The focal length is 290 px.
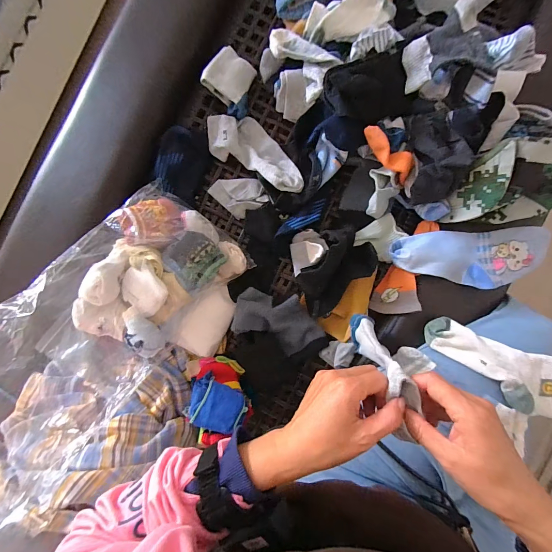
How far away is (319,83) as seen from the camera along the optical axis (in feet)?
1.407

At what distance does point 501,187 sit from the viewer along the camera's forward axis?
0.364m

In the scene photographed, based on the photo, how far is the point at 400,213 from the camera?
0.502m

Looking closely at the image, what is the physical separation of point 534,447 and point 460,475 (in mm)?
951

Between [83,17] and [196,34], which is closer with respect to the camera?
[196,34]

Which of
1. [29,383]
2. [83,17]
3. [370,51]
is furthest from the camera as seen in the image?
[83,17]

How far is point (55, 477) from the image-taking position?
339mm

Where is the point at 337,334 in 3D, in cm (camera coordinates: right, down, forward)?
(10.4, 9.8, 48.5)

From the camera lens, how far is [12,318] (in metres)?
0.335

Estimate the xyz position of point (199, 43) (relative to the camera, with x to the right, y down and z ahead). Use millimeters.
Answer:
(-132, -401, 497)

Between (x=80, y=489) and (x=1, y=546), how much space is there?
0.483 feet

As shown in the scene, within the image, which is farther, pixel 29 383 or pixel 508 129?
pixel 29 383

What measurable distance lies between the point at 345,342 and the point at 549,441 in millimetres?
852

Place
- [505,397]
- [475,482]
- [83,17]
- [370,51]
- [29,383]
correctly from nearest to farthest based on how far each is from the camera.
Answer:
[475,482] < [505,397] < [370,51] < [29,383] < [83,17]

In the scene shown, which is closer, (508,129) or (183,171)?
(508,129)

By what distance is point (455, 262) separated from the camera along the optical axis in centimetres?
43.0

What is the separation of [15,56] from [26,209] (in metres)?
0.742

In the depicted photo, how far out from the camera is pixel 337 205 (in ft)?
1.688

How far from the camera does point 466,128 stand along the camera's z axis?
0.373 meters

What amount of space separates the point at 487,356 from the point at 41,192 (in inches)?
27.39

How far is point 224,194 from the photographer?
20.62 inches

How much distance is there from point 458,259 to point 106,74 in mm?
632

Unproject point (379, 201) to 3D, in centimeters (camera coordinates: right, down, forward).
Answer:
(16.3, -11.7, 45.4)
